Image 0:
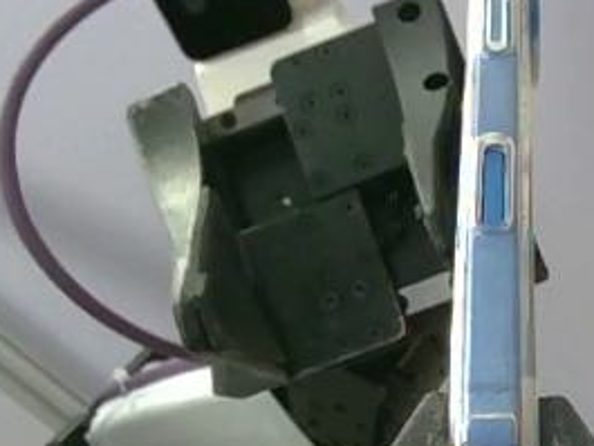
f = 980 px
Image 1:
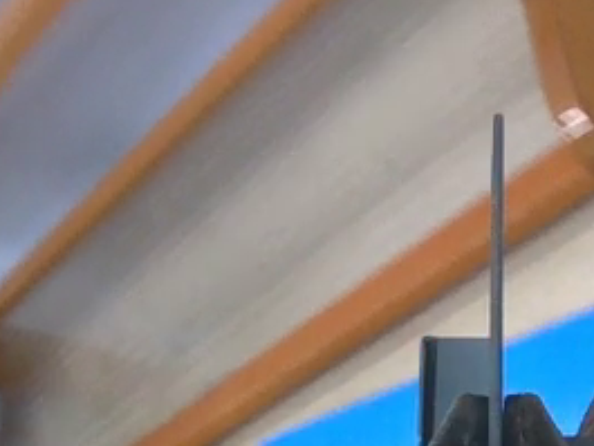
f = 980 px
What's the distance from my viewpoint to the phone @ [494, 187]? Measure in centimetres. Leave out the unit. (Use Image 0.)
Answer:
14.0
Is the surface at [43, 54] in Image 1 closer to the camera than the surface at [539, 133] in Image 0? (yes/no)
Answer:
yes
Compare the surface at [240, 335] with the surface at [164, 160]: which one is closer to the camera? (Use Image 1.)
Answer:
surface at [240, 335]
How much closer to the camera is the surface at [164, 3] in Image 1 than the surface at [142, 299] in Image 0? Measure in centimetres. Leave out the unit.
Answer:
33.6
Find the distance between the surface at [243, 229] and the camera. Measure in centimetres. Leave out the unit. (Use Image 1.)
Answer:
47.1
